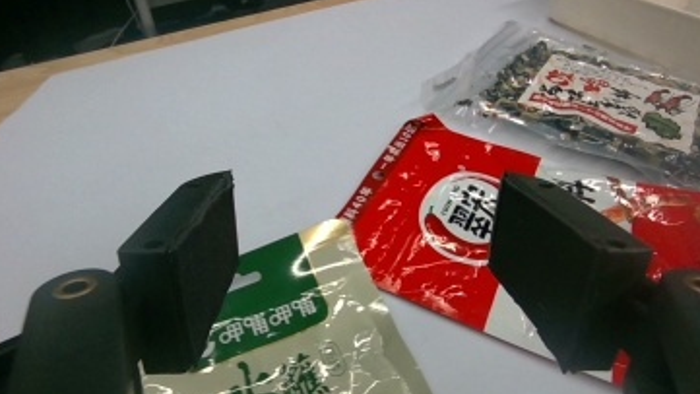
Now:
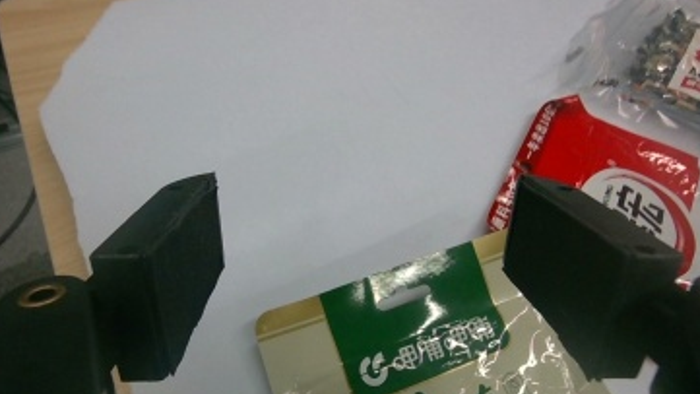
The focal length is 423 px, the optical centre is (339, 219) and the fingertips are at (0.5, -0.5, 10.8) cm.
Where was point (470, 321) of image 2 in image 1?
[295, 301]
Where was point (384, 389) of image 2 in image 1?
[210, 360]
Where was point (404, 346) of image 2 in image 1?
[232, 323]
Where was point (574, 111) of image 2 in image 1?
[432, 128]
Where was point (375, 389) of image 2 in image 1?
[202, 360]
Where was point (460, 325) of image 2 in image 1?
[286, 305]
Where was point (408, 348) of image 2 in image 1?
[235, 325]
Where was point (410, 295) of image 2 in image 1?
[242, 281]
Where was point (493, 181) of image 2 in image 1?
[350, 189]
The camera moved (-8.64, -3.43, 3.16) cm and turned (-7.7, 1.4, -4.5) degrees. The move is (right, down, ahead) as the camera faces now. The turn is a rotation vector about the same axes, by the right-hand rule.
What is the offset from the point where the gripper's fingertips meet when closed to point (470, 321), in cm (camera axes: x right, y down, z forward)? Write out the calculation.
Match in image 1: (295, 301)
Lens distortion: small
Corrected for the turn = (295, 301) rotated by (7.7, -1.4, 4.5) degrees = (281, 239)
Shift in x = 281 - 470 = -189 px
Pixels from centre = 281 - 339 = -58 px
Depth = (focal length * move right - pixels from centre * move ahead) / shift = (423 * (-8.64) - (-58) * 3.16) / (-189) = (-3654.72 - (-183.28)) / (-189) = -3471.44 / (-189) = 18.4 cm
Right of the camera = (x - centre x) * depth / focal length = (470 - 339) * 18.4 / 423 = 5.7 cm
Down from the camera = (y - centre y) * depth / focal length = (321 - 219) * 18.4 / 423 = 4.4 cm
Offset = (right, down, depth) - fingertips = (5.7, 4.4, 18.4) - (0.5, -0.5, 10.8) = (5.2, 4.9, 7.6) cm
Between the fingers? no
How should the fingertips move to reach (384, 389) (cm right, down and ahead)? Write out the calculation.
Match in image 1: (210, 360)
Lens distortion: small
Corrected for the turn = (210, 360) rotated by (7.7, -1.4, 4.5) degrees = (195, 290)
Shift in x = 195 - 384 = -189 px
Pixels from centre = 195 - 339 = -144 px
Depth = (focal length * move right - pixels from centre * move ahead) / shift = (423 * (-8.64) - (-144) * 3.16) / (-189) = (-3654.72 - (-455.04)) / (-189) = -3199.68 / (-189) = 16.9 cm
Right of the camera = (x - centre x) * depth / focal length = (384 - 339) * 16.9 / 423 = 1.8 cm
Down from the camera = (y - centre y) * depth / focal length = (389 - 219) * 16.9 / 423 = 6.8 cm
Offset = (right, down, depth) - fingertips = (1.8, 6.8, 16.9) - (0.5, -0.5, 10.8) = (1.3, 7.3, 6.1) cm
Between the fingers? no
